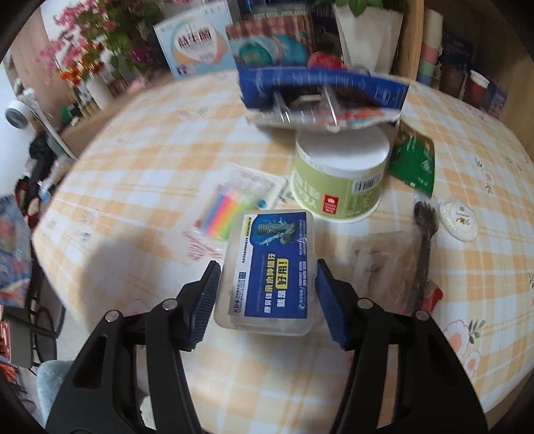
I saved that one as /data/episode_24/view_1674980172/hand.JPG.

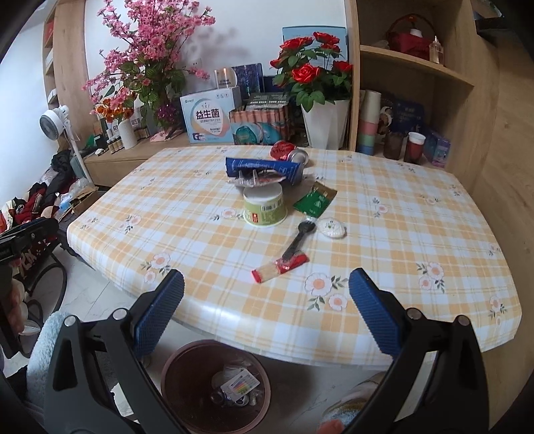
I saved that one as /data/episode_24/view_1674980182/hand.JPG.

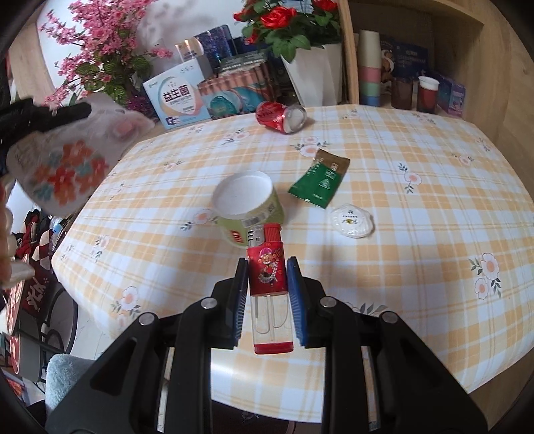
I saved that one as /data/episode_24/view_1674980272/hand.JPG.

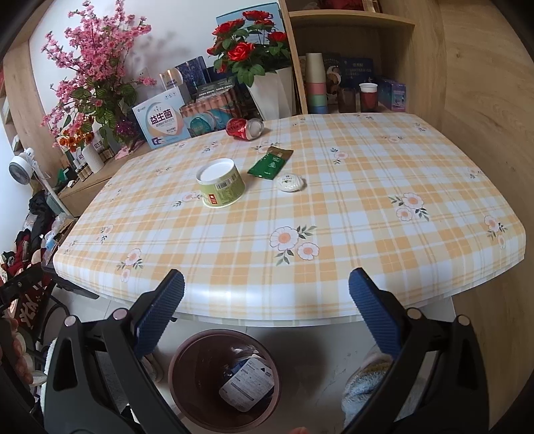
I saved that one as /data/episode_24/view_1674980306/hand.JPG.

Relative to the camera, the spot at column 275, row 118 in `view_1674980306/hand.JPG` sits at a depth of 26 inches.
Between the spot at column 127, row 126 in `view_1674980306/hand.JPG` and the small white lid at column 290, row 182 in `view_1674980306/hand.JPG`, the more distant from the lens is the spot at column 127, row 126 in `view_1674980306/hand.JPG`.
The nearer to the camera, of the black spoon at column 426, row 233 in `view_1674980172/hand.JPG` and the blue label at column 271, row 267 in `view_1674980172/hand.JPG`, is the blue label.
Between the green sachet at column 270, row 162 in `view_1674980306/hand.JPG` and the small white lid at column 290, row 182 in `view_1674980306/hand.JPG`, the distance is 3 inches.
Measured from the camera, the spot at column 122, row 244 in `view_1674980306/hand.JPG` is 13 inches away.
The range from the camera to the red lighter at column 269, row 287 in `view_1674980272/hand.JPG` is 5 inches.
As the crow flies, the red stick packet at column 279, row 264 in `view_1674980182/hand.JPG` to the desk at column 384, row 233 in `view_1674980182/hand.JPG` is 8 inches.
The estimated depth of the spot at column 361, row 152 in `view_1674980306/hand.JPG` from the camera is 15 inches.
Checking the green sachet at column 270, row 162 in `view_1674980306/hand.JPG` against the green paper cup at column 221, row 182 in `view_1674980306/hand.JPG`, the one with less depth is the green paper cup.
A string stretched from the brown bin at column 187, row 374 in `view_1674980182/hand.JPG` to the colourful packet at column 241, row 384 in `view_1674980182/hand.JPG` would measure 7 inches.
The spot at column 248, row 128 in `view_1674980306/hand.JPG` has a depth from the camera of 19 inches.
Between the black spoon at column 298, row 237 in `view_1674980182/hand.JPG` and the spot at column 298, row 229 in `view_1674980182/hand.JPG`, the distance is 1 inch.
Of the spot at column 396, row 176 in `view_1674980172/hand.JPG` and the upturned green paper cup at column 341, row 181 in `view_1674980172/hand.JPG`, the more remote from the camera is the spot at column 396, row 176 in `view_1674980172/hand.JPG`.
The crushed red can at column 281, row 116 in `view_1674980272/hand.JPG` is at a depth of 14 inches.
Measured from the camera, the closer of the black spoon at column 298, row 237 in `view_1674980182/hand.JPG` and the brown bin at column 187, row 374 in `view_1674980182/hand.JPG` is the black spoon.
